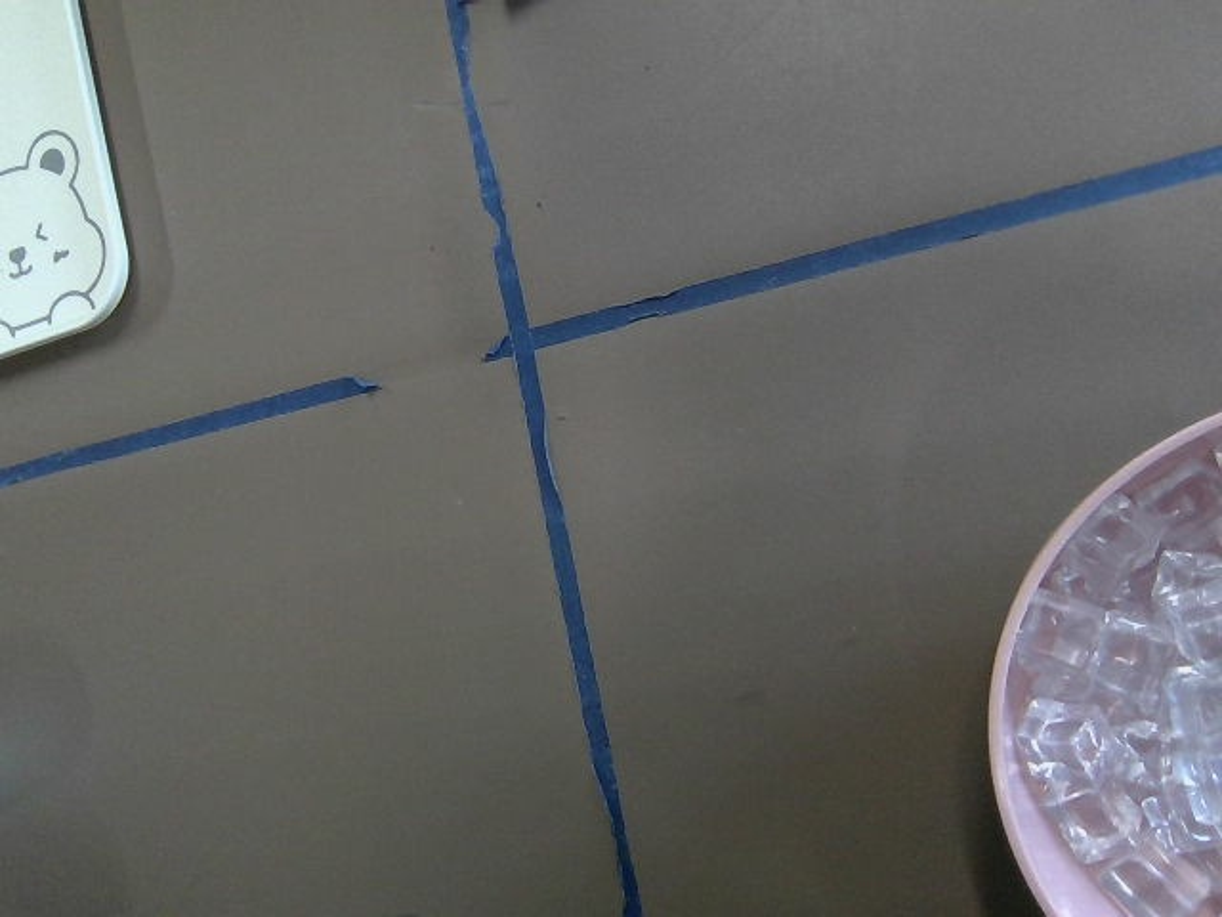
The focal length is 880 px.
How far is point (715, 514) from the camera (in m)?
0.38
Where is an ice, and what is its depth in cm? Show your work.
Location: (1190, 577)
Edge pixels: (1187, 553), (1187, 658)
Apparent span = 658 - 553 = 105 px
True span ~ 3.4 cm
Distance = focal length * true span / apparent span = 880 * 3.4 / 105 = 28.5 cm
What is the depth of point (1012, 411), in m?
0.34
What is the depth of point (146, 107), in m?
0.45
